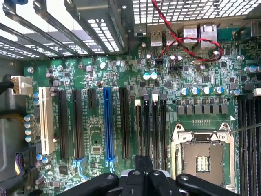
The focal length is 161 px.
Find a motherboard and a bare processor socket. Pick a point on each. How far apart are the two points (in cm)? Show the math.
Motherboard: pixel (98, 77), depth ≈ 21.0 cm
Bare processor socket: pixel (202, 157), depth ≈ 20.0 cm
Gap in the image plane ≈ 16.6 cm
Depth gap = 21.0 − 20.0 = 1.0 cm
Total distance = √(gap in the image plane² + depth gap²) = √(16.6² + 1.0²) = 16.6 cm
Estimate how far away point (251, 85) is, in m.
0.19
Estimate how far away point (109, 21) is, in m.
0.12
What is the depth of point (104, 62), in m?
0.21
